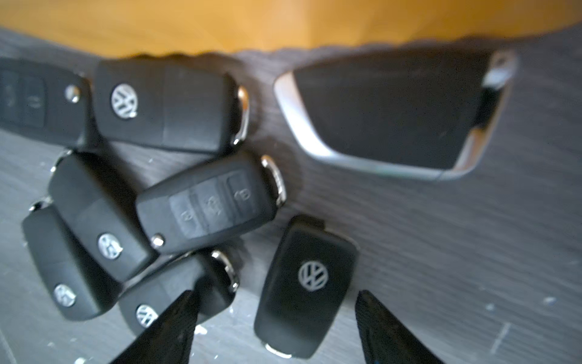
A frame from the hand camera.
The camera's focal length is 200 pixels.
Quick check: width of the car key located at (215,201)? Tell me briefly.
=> roughly 0.032 metres
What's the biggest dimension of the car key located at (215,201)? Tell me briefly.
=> About 0.069 metres, I think.
